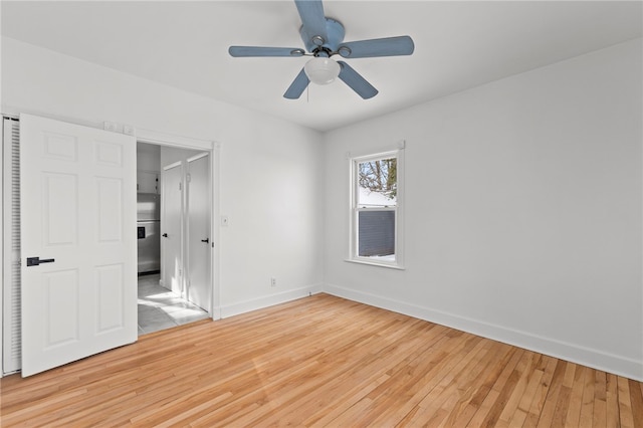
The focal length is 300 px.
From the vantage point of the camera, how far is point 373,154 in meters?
4.18

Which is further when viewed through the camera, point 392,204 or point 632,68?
point 392,204

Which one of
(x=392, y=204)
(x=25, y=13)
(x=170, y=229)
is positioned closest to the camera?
(x=25, y=13)

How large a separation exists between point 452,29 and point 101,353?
405cm

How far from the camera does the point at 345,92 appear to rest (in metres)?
3.34

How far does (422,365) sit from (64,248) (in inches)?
127

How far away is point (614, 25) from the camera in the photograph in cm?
218

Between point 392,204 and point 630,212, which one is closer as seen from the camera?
point 630,212

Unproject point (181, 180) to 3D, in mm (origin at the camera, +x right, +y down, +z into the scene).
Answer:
(-2132, -512, 4500)

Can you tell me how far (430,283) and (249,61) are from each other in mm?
3123

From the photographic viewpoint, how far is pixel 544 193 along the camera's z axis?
2.80m

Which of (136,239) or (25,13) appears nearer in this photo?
(25,13)

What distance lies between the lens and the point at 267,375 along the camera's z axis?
7.84 feet

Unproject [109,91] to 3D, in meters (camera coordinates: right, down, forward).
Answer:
(-2.03, -1.17, 2.83)

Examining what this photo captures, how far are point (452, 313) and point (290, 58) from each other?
3.19 m

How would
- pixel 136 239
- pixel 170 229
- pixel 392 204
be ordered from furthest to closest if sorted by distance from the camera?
1. pixel 170 229
2. pixel 392 204
3. pixel 136 239

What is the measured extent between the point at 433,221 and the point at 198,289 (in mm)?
3220

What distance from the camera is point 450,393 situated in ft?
7.13

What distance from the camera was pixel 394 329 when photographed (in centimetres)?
336

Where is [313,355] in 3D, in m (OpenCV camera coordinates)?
(-0.07, 1.31, 2.74)

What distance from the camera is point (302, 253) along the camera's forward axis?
463 cm

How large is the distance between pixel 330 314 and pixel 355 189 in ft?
6.18

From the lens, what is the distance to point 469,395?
2148 mm
